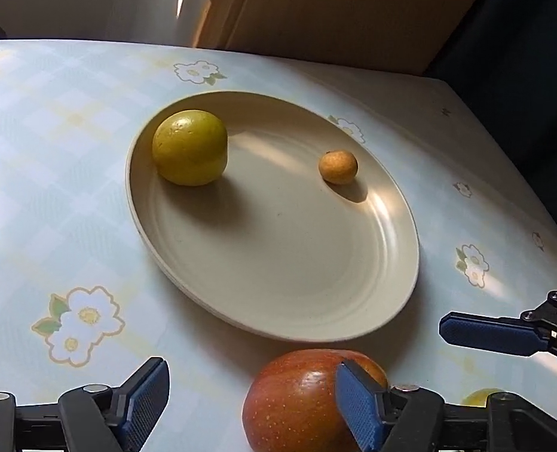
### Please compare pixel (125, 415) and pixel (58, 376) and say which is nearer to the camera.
pixel (125, 415)

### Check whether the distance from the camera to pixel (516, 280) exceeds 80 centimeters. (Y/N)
N

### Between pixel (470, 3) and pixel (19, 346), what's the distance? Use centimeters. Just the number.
59.6

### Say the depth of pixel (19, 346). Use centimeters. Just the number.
17.5

